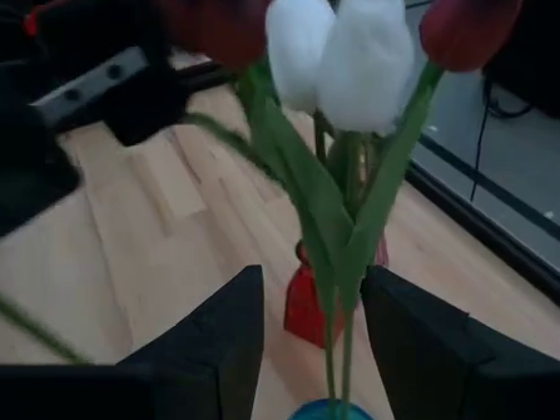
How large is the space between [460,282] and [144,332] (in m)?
0.327

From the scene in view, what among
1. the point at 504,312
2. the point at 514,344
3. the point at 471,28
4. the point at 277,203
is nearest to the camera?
the point at 514,344

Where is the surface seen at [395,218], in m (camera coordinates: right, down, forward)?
(0.140, 0.011, 0.498)

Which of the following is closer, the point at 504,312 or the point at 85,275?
the point at 504,312

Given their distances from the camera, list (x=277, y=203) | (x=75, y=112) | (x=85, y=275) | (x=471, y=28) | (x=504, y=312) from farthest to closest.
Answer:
1. (x=277, y=203)
2. (x=85, y=275)
3. (x=504, y=312)
4. (x=75, y=112)
5. (x=471, y=28)

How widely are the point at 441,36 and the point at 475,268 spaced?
1.152 ft

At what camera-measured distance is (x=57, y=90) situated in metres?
0.164

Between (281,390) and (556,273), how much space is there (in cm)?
29.5

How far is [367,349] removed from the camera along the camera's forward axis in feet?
1.244

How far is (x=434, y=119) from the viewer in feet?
6.851

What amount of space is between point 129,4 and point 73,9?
21mm

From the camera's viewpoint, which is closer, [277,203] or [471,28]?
[471,28]

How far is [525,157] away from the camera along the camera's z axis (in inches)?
71.79

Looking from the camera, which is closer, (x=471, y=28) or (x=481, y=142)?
(x=471, y=28)

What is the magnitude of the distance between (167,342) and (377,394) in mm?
334

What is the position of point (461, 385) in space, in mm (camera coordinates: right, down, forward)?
(27, 26, 61)

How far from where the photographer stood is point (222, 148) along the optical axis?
62.5 cm

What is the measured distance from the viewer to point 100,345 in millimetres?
398

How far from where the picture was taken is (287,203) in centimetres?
52.8

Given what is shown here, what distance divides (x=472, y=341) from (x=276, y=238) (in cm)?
42.1

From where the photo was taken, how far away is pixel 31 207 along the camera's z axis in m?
0.149

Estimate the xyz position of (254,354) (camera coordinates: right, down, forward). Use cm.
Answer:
(-0.5, 3.0, 8.6)

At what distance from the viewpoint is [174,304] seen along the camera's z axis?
428mm
